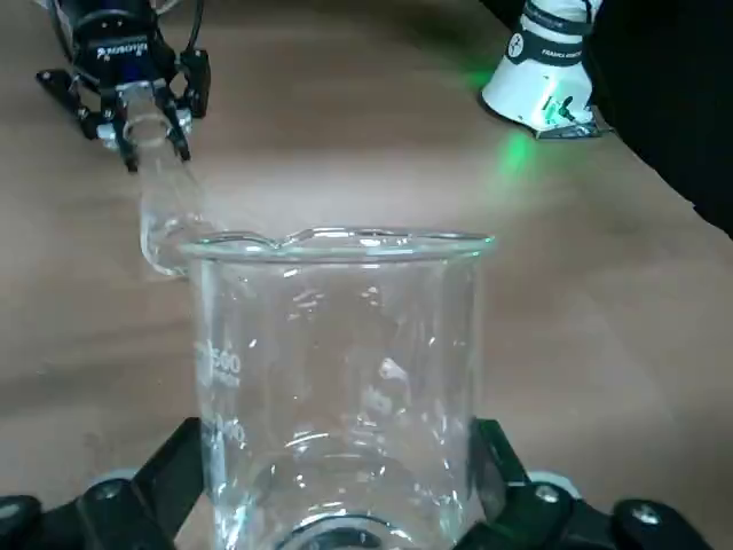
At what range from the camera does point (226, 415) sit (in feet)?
0.506

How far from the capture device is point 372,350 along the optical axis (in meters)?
0.181

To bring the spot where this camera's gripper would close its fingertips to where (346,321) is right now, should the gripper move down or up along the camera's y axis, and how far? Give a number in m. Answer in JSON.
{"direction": "up", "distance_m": 0.035}

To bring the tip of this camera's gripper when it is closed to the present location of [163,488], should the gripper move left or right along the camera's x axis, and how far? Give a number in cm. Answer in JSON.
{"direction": "left", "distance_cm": 4.2}

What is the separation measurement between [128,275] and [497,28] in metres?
1.082

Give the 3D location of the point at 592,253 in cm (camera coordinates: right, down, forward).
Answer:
(32.2, -4.0, 63.5)

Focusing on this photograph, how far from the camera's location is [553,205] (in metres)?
0.693

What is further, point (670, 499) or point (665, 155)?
point (665, 155)

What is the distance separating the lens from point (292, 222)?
0.574 meters

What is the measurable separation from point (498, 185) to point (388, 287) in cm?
57.9

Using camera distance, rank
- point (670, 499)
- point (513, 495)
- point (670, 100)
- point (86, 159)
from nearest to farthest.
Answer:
1. point (513, 495)
2. point (670, 499)
3. point (86, 159)
4. point (670, 100)

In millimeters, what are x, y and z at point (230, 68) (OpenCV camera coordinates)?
(-245, -379, 785)

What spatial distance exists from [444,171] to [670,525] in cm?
65.3

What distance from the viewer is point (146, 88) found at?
0.485 m

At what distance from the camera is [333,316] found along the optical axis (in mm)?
173

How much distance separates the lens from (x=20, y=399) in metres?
0.385

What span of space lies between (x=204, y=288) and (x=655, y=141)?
0.919 meters

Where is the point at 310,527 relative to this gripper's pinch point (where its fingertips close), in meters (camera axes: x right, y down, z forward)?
(-0.012, 0.037, 0.001)

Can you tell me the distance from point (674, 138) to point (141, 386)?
2.980 ft

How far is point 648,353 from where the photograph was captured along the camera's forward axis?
1.763 ft

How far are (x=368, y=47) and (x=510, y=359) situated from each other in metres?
0.738

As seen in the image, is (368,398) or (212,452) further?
(368,398)

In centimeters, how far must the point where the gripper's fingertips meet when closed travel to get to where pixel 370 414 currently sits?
2.6

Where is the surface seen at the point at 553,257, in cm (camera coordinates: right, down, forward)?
(25.8, -3.4, 61.7)

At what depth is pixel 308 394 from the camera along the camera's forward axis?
0.171 metres

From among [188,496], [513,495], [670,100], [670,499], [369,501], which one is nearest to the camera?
[513,495]

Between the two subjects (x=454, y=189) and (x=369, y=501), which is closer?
(x=369, y=501)
